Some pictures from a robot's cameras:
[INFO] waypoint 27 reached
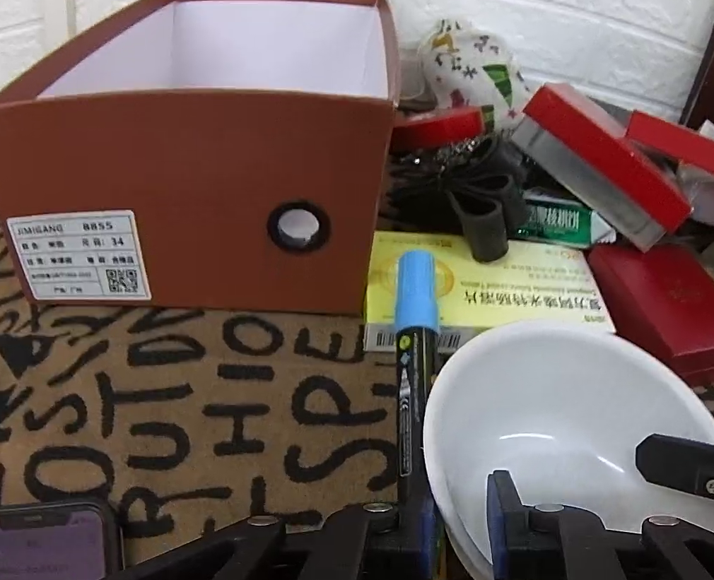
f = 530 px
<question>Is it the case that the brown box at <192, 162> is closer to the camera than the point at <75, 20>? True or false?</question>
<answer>True.</answer>
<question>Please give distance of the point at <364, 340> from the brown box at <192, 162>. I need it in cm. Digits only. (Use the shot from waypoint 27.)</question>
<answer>10.6</answer>
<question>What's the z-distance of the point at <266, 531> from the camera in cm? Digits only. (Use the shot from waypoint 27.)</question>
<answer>8.8</answer>
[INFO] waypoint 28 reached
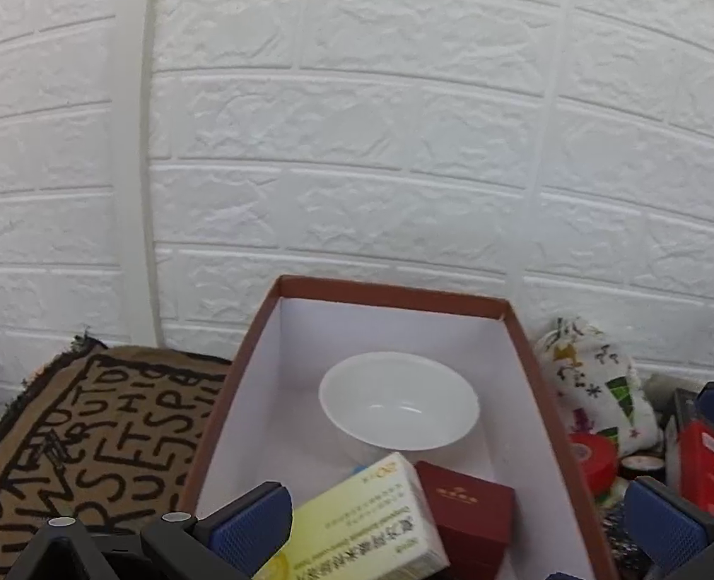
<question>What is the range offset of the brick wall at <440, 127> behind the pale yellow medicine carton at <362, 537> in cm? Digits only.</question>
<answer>15.9</answer>
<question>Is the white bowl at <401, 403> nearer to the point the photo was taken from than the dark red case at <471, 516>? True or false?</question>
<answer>False.</answer>
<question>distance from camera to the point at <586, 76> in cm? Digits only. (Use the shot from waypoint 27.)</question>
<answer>47.2</answer>
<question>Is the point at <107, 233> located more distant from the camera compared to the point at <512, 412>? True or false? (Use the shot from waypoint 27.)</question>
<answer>True.</answer>
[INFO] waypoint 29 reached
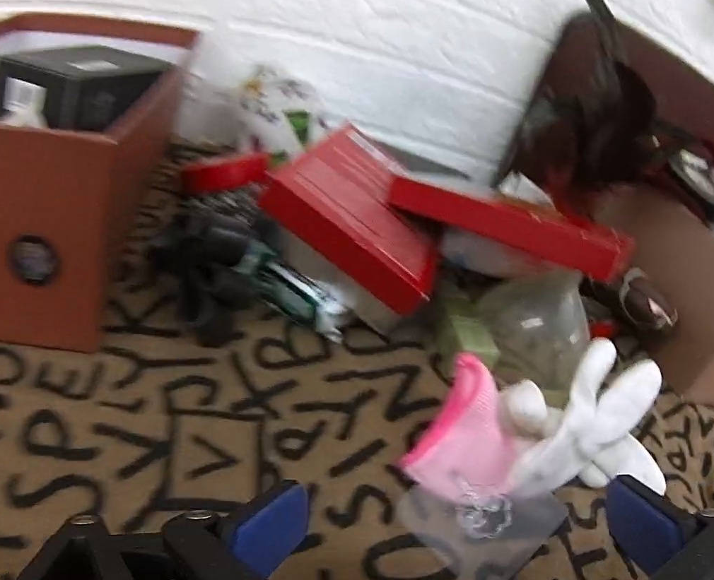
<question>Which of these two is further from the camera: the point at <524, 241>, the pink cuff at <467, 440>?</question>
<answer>point at <524, 241></answer>
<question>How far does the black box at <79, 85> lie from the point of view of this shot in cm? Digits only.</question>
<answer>26.1</answer>
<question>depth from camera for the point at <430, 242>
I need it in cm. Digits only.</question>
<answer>31.3</answer>
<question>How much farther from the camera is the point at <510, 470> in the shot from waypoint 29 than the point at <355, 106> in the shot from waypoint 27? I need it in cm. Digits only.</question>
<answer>3.5</answer>
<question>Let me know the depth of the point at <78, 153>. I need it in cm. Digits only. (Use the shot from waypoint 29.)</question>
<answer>17.9</answer>
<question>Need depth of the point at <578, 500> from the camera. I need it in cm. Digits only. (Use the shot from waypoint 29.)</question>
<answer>23.8</answer>
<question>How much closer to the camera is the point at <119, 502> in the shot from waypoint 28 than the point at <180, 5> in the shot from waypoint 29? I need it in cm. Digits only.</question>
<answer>9.9</answer>
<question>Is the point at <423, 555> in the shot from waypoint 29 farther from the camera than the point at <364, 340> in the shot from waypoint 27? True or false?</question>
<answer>False.</answer>
